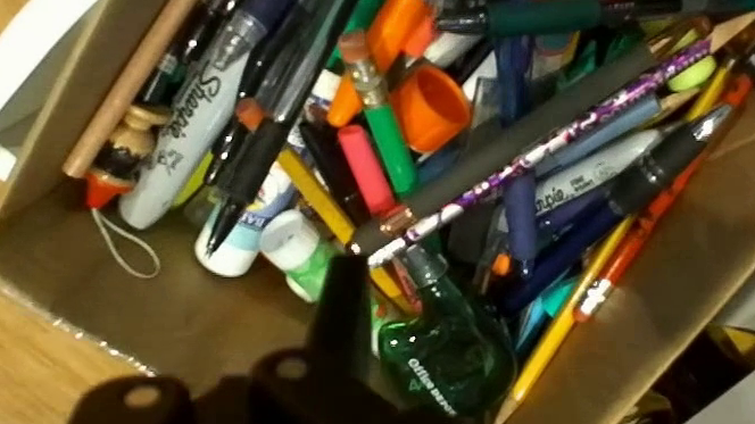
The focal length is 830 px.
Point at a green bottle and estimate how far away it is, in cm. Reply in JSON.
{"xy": [447, 358], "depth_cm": 31.5}
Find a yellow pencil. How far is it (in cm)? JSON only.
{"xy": [563, 324], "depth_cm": 31.9}
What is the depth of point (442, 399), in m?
0.319
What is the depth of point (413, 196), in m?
0.286
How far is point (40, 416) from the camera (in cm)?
93.8
